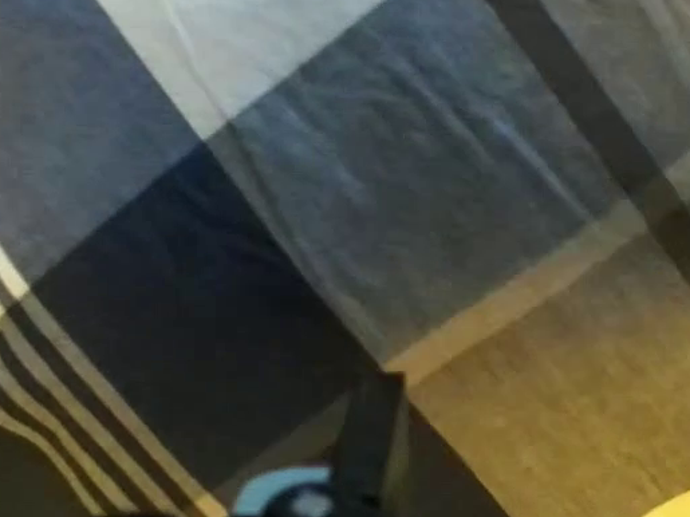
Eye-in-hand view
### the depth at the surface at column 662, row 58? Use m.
0.214 m.

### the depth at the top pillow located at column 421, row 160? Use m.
0.231 m.

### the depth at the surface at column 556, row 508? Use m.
0.255 m.

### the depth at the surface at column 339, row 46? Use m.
0.233 m.

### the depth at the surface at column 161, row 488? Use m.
0.272 m.

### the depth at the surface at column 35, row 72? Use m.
0.260 m.

